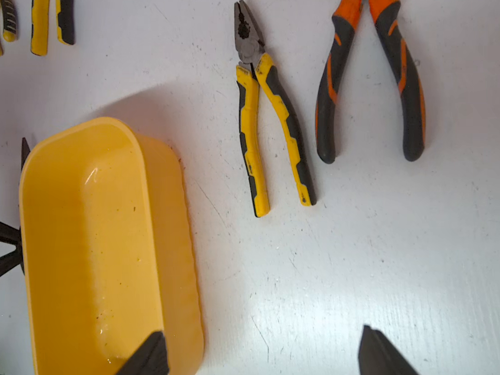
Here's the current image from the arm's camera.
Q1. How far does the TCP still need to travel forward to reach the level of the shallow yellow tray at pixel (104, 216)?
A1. 0.223 metres

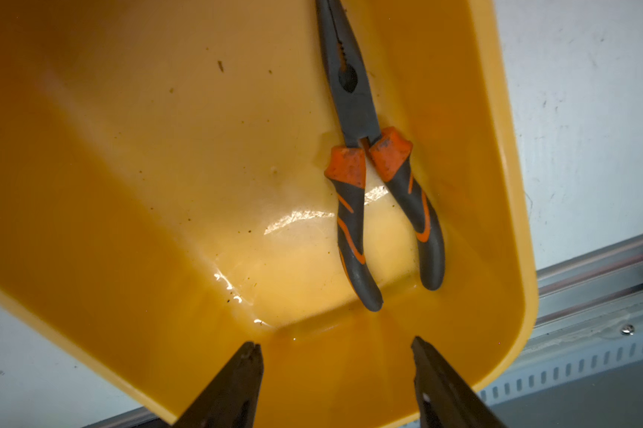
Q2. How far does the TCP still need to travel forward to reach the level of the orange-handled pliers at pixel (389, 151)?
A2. 0.054 metres

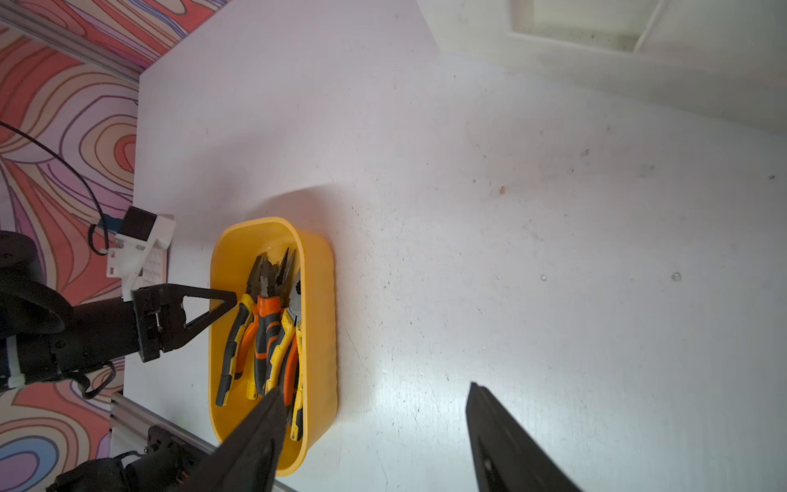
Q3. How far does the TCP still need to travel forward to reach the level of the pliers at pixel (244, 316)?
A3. 0.215 metres

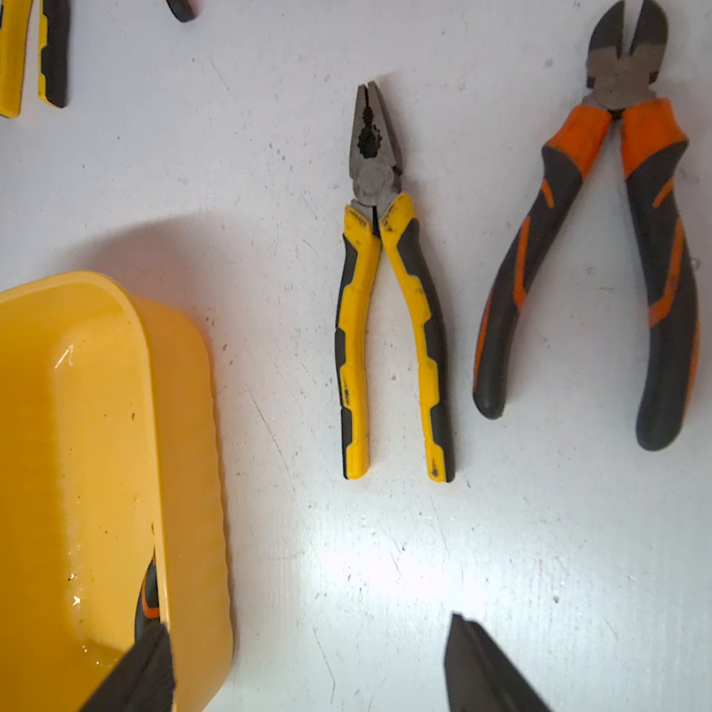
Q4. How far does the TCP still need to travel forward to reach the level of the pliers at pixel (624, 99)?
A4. 0.146 metres

